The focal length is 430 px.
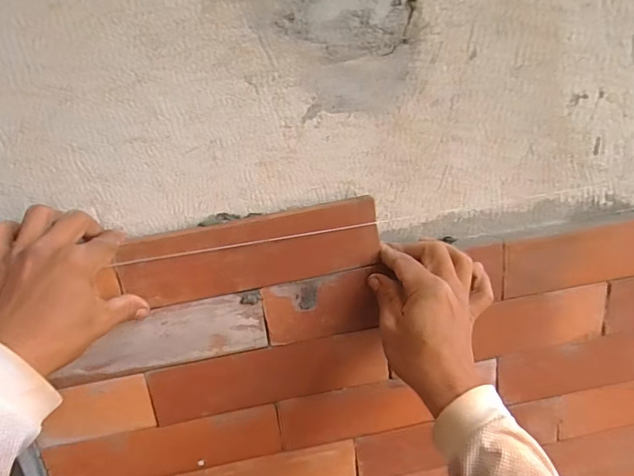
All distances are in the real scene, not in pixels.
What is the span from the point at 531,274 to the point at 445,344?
0.539 ft

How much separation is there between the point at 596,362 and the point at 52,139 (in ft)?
1.93

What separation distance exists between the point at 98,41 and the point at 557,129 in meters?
0.42

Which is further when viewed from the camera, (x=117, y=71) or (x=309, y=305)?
(x=309, y=305)

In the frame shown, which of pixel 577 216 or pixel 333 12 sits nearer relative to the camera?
pixel 333 12

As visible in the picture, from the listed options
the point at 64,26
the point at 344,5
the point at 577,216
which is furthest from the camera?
the point at 577,216

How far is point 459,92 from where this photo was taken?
0.40 m

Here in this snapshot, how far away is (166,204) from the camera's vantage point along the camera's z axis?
0.38 m

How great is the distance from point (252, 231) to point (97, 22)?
205mm

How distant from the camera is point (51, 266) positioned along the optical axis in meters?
0.28

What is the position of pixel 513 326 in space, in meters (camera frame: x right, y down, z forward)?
(0.200, 0.091, 0.461)

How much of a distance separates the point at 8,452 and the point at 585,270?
1.662 feet

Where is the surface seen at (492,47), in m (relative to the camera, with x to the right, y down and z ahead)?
(0.155, -0.169, 0.397)

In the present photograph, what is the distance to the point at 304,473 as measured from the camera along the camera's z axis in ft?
1.51

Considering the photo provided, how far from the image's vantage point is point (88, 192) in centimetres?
35.5

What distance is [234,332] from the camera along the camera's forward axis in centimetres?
39.5

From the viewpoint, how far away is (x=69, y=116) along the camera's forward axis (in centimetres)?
33.4

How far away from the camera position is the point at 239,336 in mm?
397

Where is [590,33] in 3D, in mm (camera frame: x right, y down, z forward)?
(247, -186, 414)

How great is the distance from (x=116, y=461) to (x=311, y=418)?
0.651 ft

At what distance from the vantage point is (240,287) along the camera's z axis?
381 mm

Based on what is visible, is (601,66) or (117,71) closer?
(117,71)

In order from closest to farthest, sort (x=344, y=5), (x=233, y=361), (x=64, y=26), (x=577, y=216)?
1. (x=64, y=26)
2. (x=344, y=5)
3. (x=233, y=361)
4. (x=577, y=216)
